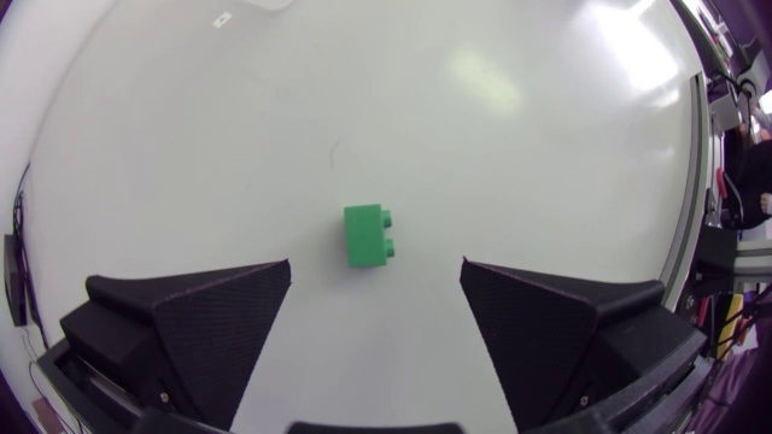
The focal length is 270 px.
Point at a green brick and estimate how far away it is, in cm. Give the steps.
Position in the image: (368, 235)
Edge pixels: (366, 205), (371, 267)
Apparent span = sqrt((371 - 366)**2 + (267 - 205)**2) = 62 px
Real span ~ 3.1 cm
Depth = focal length * real span / apparent span = 270 * 3.1 / 62 = 13.5 cm
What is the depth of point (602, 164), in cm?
17.1
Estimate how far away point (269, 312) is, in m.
0.085
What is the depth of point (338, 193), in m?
0.172
